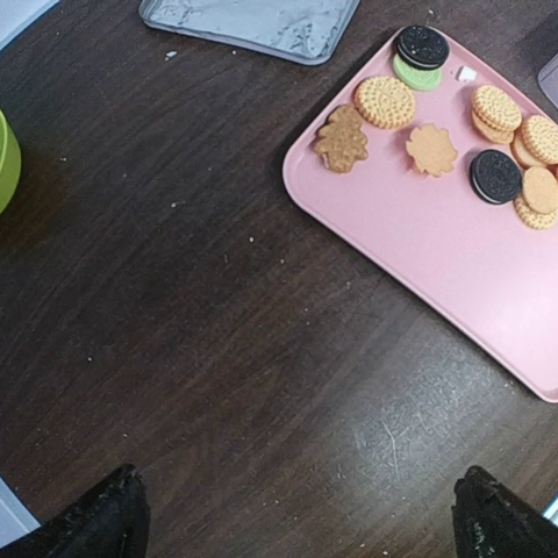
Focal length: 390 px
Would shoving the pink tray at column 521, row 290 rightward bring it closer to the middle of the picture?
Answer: no
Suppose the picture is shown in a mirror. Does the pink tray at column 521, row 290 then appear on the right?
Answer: no
